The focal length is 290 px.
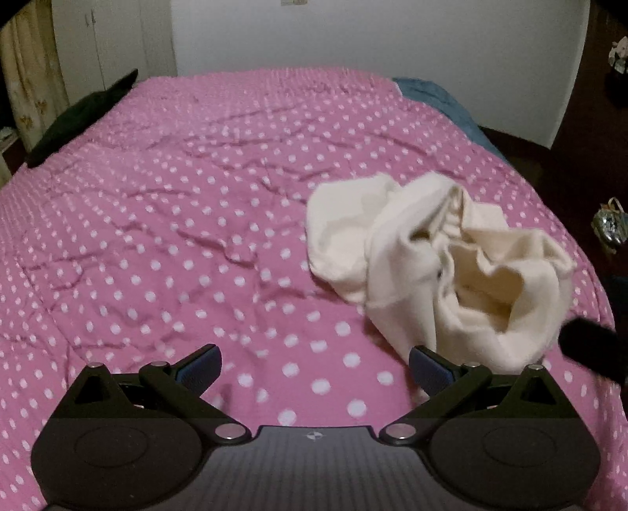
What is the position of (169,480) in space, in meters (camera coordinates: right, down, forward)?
(-0.027, 0.038, 0.039)

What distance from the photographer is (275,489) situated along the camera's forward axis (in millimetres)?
43

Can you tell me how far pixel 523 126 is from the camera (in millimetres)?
1830

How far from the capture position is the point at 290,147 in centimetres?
35.6

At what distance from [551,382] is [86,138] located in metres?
0.888

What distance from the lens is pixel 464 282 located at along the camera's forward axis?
18.7 cm

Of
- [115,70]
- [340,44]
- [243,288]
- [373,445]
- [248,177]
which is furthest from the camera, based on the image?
[340,44]

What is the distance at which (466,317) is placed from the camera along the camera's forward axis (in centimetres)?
16.6

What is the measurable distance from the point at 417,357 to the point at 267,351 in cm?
9.8

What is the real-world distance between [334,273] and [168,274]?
0.509 ft

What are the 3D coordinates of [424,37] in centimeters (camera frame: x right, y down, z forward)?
(76.4, -166.2, 142.0)

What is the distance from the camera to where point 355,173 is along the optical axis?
0.345 m

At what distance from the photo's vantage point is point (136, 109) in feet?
1.959

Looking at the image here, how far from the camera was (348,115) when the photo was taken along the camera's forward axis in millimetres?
384

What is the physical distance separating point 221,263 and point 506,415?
0.857 feet

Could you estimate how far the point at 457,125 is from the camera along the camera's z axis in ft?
2.304

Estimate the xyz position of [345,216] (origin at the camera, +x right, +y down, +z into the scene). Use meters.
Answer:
(0.029, -0.057, 0.274)

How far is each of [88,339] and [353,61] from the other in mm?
2157

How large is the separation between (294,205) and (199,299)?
147 millimetres

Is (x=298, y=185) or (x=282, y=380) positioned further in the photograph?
(x=298, y=185)

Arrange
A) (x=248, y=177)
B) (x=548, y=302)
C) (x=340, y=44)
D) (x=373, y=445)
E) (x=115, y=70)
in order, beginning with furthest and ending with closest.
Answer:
1. (x=340, y=44)
2. (x=115, y=70)
3. (x=248, y=177)
4. (x=548, y=302)
5. (x=373, y=445)

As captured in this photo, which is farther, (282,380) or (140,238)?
(140,238)

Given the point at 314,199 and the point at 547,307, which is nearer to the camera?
the point at 547,307
